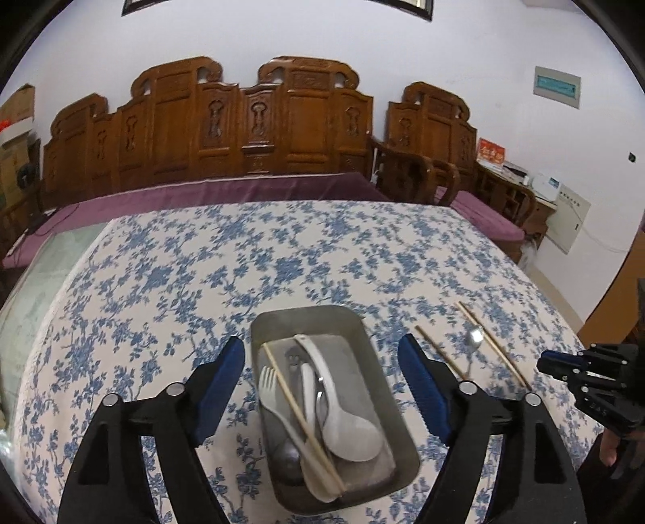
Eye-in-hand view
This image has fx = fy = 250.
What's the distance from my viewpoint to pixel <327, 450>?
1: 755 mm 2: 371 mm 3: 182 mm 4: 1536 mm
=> 3: 182 mm
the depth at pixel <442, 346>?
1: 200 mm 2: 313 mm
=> 2: 313 mm
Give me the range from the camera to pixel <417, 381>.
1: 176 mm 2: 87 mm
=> 2: 87 mm
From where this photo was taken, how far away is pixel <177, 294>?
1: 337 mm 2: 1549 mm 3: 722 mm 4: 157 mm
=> 1: 337 mm
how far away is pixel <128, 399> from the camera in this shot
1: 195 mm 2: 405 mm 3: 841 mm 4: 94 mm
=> 1: 195 mm
